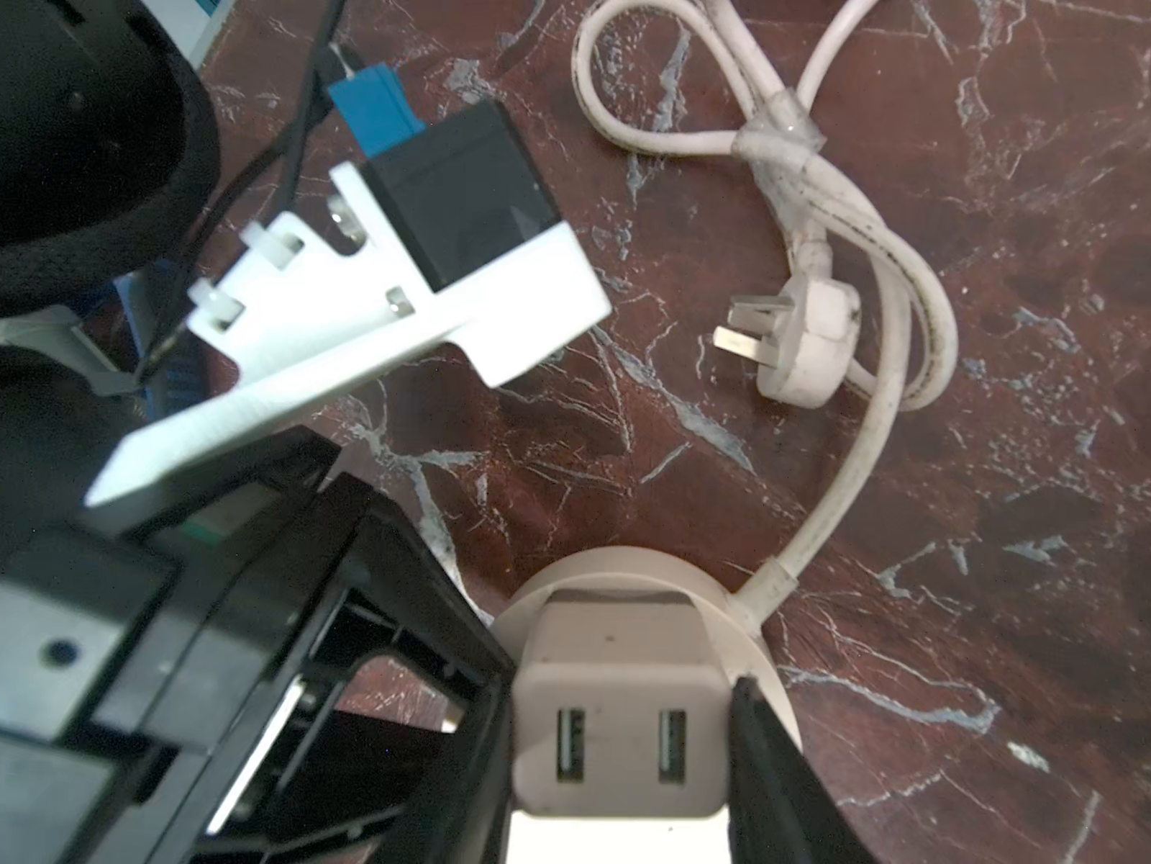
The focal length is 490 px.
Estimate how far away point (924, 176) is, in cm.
16.9
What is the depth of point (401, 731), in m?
0.124
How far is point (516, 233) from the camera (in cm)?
9.5
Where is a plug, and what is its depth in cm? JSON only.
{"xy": [616, 650], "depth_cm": 9.1}
